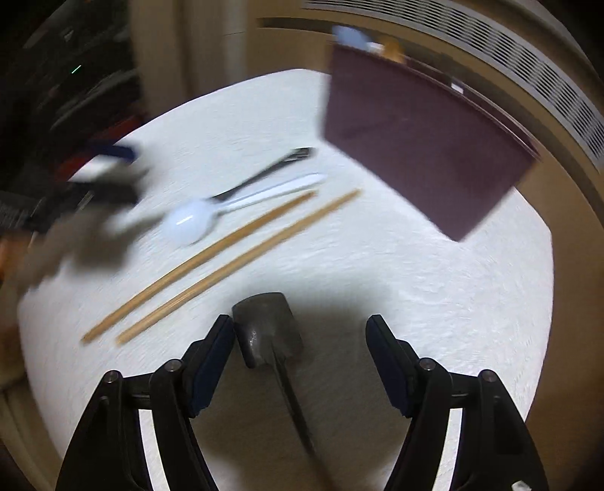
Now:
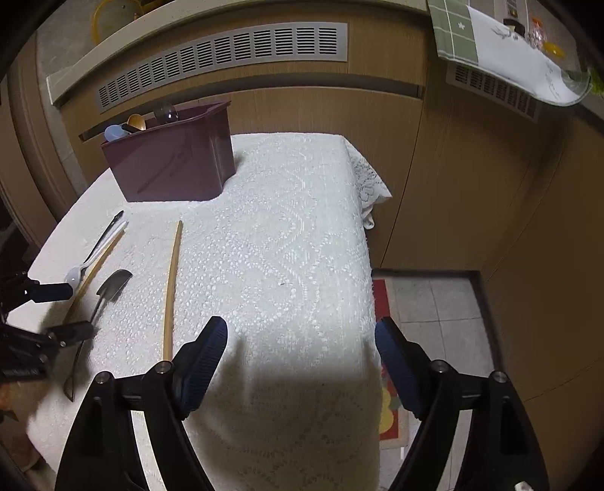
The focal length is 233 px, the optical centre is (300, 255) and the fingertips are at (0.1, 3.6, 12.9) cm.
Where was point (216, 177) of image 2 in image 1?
[475, 220]
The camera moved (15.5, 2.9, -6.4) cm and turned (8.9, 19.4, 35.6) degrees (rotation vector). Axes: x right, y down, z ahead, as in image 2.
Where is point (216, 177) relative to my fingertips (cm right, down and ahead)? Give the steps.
In image 1: (475, 220)
Lens distortion: too large to triangulate
Depth ≈ 25.2 cm
Right of the camera ≈ -10.0 cm
Down from the camera ≈ -9.3 cm
Offset = (right, down, depth) − fingertips = (-10.0, -9.3, 25.2) − (0.1, 3.6, 12.9) = (-10.1, -12.9, 12.3) cm
Between the fingers? no
